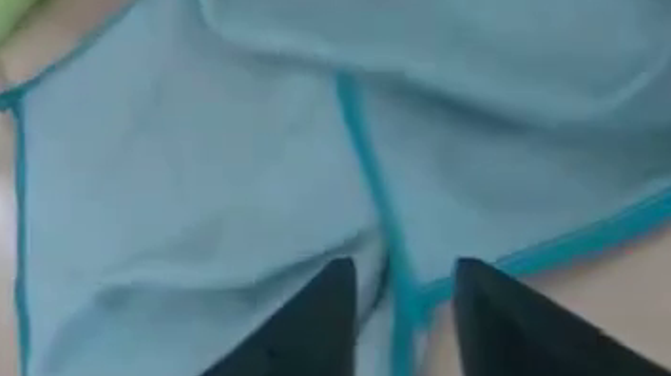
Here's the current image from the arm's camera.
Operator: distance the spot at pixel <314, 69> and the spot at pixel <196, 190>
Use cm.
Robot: 6.5
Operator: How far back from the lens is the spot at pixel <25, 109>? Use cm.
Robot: 32.7
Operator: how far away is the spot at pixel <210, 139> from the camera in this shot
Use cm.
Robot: 24.2
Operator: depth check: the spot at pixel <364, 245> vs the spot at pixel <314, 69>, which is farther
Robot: spot at pixel <314, 69>
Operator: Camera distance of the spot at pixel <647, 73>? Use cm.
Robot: 14.4
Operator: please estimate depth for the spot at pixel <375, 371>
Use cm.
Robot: 17.4
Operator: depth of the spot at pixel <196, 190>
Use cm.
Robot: 23.7
